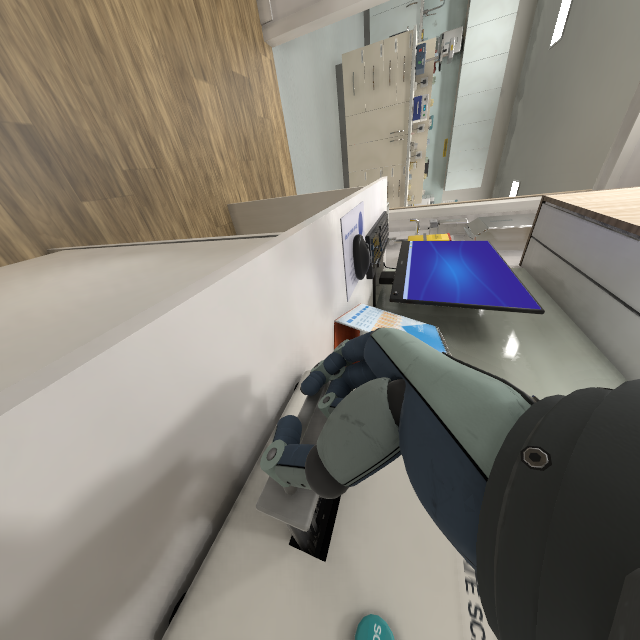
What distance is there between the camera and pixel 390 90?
2.65 metres

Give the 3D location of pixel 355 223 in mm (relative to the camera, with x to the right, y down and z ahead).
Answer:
(83, -225, 535)

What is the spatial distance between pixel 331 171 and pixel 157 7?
2.21m

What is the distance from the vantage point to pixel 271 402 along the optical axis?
25.3cm

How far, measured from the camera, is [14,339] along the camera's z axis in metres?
0.20

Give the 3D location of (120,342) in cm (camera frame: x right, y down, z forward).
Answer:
(-10.0, 1.1, 11.5)

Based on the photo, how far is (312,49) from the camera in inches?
85.92

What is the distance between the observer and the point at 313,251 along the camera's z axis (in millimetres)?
329

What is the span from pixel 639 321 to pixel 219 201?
1.63 metres

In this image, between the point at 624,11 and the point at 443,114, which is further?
the point at 443,114

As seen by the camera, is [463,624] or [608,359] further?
[608,359]

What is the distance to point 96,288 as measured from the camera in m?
0.29

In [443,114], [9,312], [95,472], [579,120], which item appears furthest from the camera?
[443,114]

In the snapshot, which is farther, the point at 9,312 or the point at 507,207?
the point at 507,207

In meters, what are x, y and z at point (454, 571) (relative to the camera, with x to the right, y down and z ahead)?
(0.083, 0.155, 0.142)

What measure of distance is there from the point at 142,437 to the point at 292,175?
7.578 feet

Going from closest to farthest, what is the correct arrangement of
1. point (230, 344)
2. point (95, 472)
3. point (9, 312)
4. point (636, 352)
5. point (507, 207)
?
point (95, 472), point (230, 344), point (9, 312), point (636, 352), point (507, 207)

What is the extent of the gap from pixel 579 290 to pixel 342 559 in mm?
976

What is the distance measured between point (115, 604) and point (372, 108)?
388.0 centimetres

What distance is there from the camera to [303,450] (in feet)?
0.31

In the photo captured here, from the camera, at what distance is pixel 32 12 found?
2.088 feet

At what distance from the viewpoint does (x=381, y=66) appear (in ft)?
8.43

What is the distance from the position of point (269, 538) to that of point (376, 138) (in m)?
3.79
